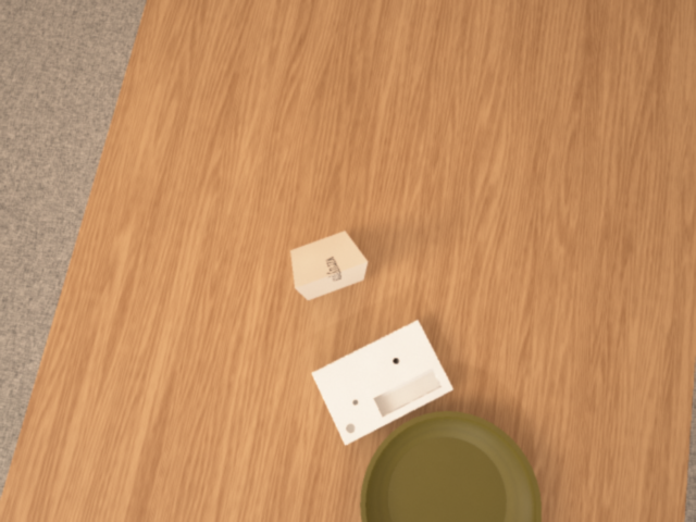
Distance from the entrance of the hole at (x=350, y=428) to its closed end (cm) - 0.4 centimetres
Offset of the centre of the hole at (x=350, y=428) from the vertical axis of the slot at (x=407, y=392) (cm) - 5.3 centimetres
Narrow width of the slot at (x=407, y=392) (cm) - 1.6 centimetres
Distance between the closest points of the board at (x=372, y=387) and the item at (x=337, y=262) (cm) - 5.1 centimetres
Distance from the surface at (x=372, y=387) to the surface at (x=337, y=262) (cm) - 11.3 centimetres
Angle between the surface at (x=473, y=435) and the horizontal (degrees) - 30 degrees
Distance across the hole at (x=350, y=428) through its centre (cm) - 0.7 centimetres
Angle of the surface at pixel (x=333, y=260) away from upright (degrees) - 26 degrees
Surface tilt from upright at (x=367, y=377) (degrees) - 90 degrees
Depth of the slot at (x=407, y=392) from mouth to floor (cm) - 0.7 centimetres
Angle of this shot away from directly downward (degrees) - 10 degrees
